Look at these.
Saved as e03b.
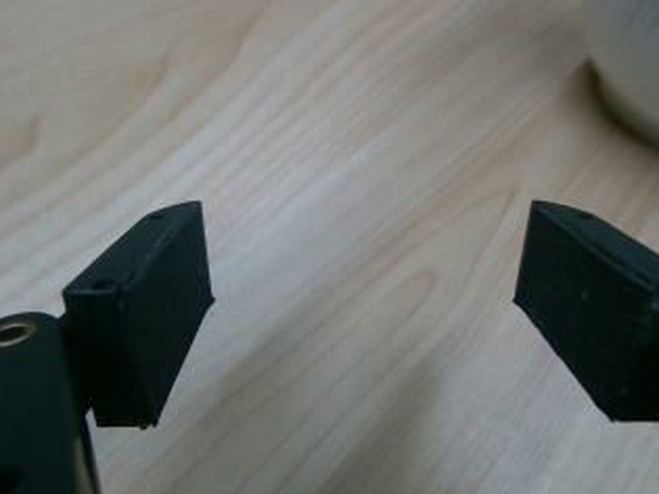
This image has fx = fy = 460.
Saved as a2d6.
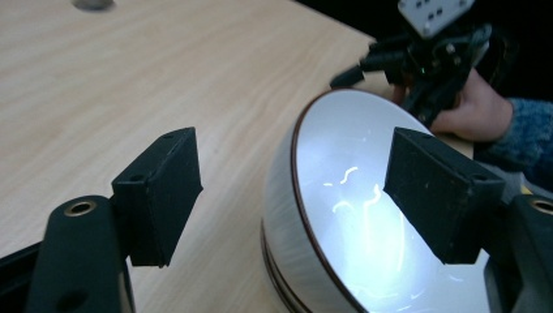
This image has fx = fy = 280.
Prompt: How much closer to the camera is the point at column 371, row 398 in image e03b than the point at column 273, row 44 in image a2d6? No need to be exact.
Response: 28 cm

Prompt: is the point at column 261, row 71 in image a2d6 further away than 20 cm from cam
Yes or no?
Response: Yes

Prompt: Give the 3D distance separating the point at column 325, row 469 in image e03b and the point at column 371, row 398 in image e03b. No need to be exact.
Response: ~2 cm

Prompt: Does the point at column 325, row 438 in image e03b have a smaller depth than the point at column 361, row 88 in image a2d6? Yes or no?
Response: Yes

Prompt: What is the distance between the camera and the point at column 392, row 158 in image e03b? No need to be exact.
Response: ~16 cm

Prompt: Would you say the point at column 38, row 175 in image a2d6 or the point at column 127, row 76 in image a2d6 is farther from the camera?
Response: The point at column 127, row 76 in image a2d6

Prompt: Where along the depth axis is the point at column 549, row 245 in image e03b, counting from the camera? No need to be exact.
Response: ~9 cm

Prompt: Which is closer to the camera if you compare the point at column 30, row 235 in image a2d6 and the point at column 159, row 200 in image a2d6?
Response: The point at column 159, row 200 in image a2d6

